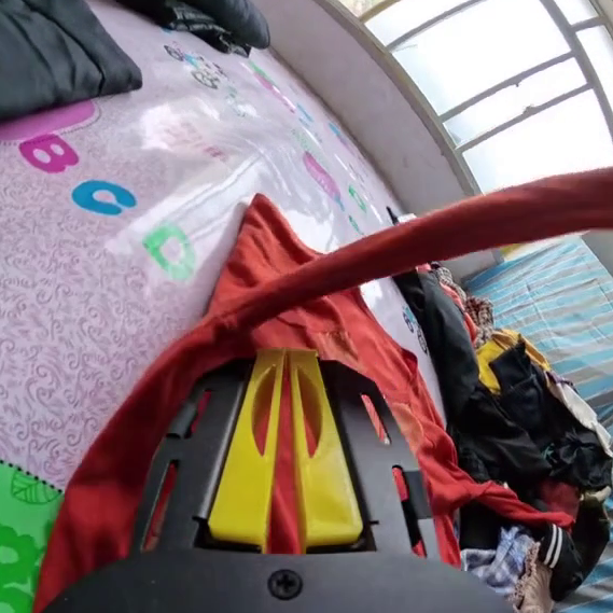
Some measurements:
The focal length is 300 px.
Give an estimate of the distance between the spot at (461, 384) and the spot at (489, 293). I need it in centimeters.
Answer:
192.2 cm
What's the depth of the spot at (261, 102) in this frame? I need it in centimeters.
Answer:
76.3 cm
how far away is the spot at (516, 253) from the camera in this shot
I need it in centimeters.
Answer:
251.3 cm
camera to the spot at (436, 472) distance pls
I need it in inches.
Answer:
19.3 in
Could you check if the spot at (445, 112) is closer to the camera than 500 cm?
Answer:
Yes
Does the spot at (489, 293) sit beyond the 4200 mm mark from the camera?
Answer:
No
